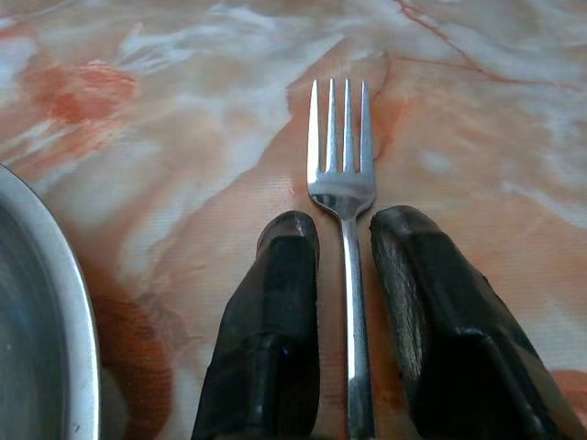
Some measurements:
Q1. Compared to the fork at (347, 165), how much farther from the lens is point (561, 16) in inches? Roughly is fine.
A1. 3 inches

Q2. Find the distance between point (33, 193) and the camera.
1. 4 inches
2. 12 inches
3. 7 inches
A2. 1

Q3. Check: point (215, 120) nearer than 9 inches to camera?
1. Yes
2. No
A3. 1

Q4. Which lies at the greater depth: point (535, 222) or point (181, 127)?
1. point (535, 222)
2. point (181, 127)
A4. 2

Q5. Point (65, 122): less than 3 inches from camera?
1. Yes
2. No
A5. 2

